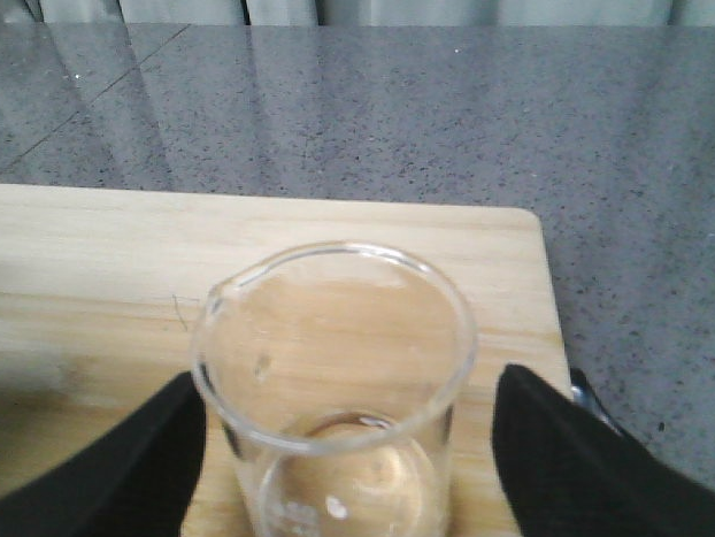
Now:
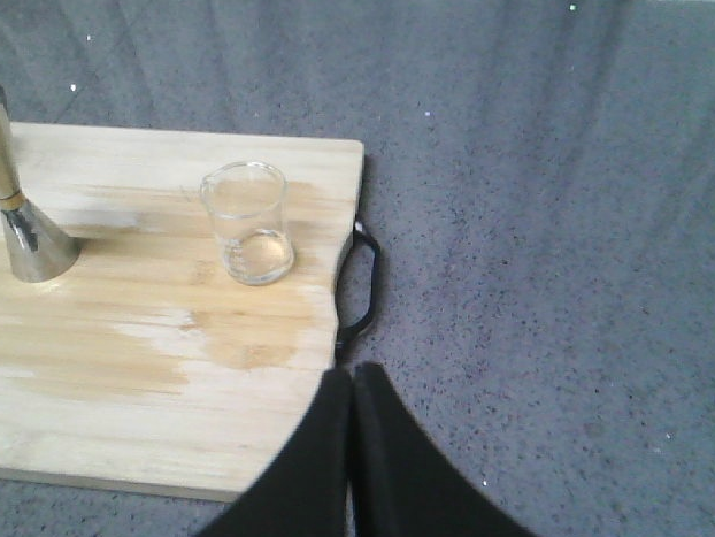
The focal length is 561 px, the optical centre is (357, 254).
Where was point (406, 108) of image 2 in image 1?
[576, 161]
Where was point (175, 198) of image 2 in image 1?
[158, 322]
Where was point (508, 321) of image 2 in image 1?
out of view
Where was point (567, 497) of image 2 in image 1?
out of view
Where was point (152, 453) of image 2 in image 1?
out of view
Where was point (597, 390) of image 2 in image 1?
out of view
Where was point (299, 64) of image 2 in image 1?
[382, 105]
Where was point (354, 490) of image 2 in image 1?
on the gripper
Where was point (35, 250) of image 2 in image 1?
out of view
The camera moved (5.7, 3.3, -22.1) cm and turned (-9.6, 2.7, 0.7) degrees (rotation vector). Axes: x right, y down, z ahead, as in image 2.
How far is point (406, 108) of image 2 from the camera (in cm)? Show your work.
Same point in image 1: (576, 161)
Lens distortion: small
With the camera's turn undone = (576, 161) rotated by (9.6, -2.7, -0.7) degrees = (553, 61)
Shift in x = 553 - 406 = 147 px
Pixels from centre = 553 - 357 = 196 px
Depth = (focal length × move right - pixels from centre × move ahead) / shift = (561 × 5.7 - 196 × (-22.1)) / 147 = (3197.7 - (-4331.6)) / 147 = 7529.3 / 147 = 51.2 cm
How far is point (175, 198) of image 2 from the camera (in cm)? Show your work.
Same point in image 1: (158, 322)
Lens distortion: small
With the camera's turn undone = (158, 322) rotated by (9.6, -2.7, -0.7) degrees = (129, 231)
Shift in x = 129 - 175 = -46 px
Pixels from centre = 129 - 357 = -228 px
Depth = (focal length × move right - pixels from centre × move ahead) / shift = (561 × 5.7 - (-228) × (-22.1)) / (-46) = (3197.7 - 5038.8) / (-46) = -1841.1 / (-46) = 40.0 cm
